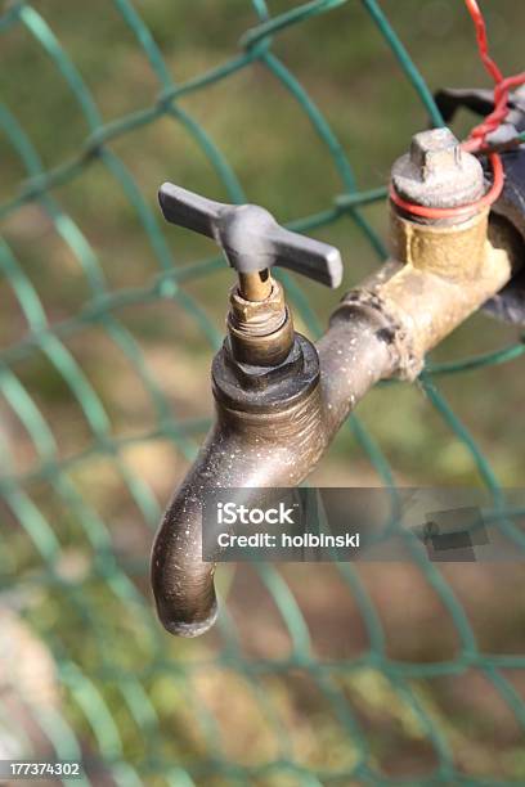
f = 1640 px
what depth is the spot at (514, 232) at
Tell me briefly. 0.535 m.
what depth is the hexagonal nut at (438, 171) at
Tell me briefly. 0.488 m.
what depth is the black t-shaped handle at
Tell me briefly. 0.436 m.
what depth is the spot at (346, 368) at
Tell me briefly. 0.507 m.
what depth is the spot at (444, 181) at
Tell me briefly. 0.488 m.
